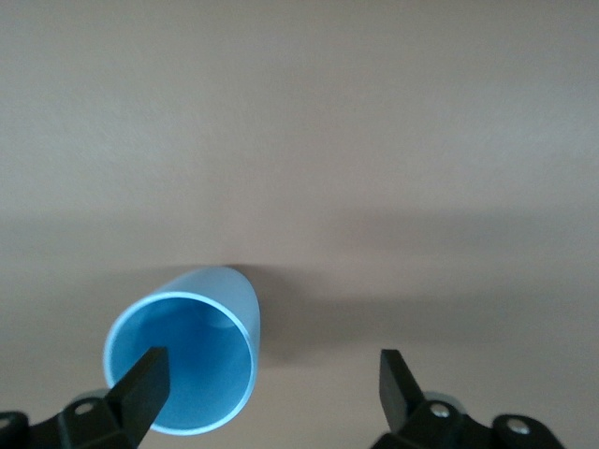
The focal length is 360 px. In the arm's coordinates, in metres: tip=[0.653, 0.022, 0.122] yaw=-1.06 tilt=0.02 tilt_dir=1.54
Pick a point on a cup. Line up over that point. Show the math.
Cup: at (202, 315)
Where the gripper would land: (289, 287)
Error right in the picture ≈ -0.069 m
Error up in the picture ≈ -0.022 m
Picture right, in the arm's axes = (cos(yaw), sin(yaw)) = (cos(-1.06), sin(-1.06)) = (0.489, -0.872)
Picture up, in the arm's axes = (-sin(yaw), cos(yaw)) = (0.872, 0.489)
Move = error right · picture right + error up · picture up = -0.069 · (0.489, -0.872) + (-0.022) · (0.872, 0.489) = (-0.053, 0.049) m
Target = tip + move = (0.653, 0.022) + (-0.053, 0.049) = (0.600, 0.071) m
Length of the move = √((-0.053)² + 0.049²) = 0.072 m
Already lined up (within 0.02 m)? 0.072 ≥ 0.02, so no
